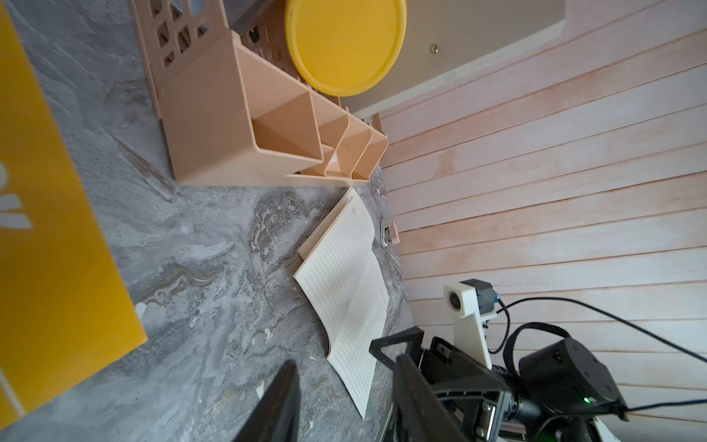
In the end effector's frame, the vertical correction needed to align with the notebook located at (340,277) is 152 mm down.
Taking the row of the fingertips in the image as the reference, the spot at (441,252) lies above it.
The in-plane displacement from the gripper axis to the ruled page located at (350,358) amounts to 4 mm to the right and 255 mm down.
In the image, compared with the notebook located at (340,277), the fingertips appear lower.
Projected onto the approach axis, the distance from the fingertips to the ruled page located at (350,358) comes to 193 mm.
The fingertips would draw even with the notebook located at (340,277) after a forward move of 247 mm.
